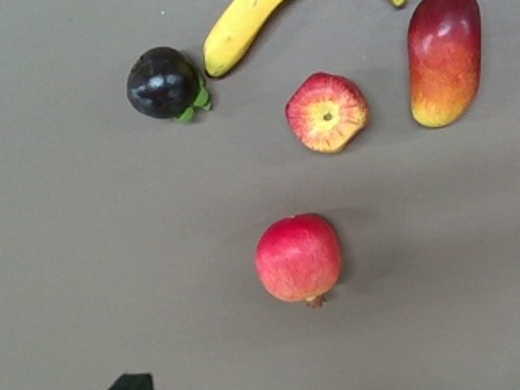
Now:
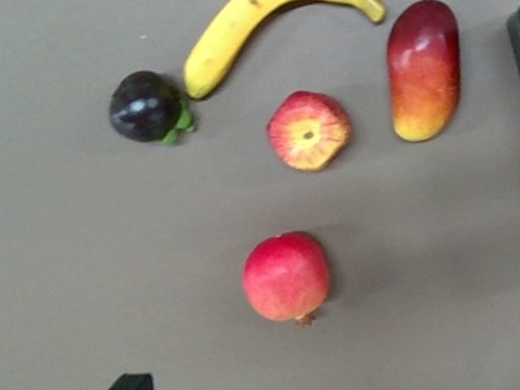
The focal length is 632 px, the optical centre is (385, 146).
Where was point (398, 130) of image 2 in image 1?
[417, 115]
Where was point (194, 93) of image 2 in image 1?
[212, 71]
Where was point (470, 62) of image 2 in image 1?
[489, 49]
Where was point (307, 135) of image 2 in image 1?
[326, 117]
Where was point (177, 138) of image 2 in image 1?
[194, 116]
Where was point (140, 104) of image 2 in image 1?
[159, 80]
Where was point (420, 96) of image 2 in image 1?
[439, 82]
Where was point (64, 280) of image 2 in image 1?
[76, 254]
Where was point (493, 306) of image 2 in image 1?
[502, 293]
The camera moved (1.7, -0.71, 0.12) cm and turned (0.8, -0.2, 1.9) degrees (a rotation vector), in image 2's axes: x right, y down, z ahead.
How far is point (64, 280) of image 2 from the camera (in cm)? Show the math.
Match in image 1: (76, 254)
Lens distortion: small
With the camera's turn undone = (76, 254) rotated by (-0.8, 0.2, -1.9) degrees = (82, 273)
Parallax in x = 82 − 64 = 18 px
Pixels from centre = 82 − 385 = -303 px
Depth = (focal length × move right − pixels from centre × move ahead) ÷ parallax = (632 × 1.7 − (-303) × 0.12) ÷ 18 = (1074.4 − (-36.36)) ÷ 18 = 1110.76 ÷ 18 = 61.7 cm
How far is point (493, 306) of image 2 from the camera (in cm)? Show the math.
Match in image 1: (502, 293)
Lens distortion: small
With the camera's turn undone = (502, 293) rotated by (-0.8, 0.2, -1.9) degrees = (510, 298)
Parallax in x = 510 − 493 = 17 px
Pixels from centre = 510 − 385 = 125 px
Depth = (focal length × move right − pixels from centre × move ahead) ÷ parallax = (632 × 1.7 − 125 × 0.12) ÷ 17 = (1074.4 − 15) ÷ 17 = 1059.4 ÷ 17 = 62.3 cm
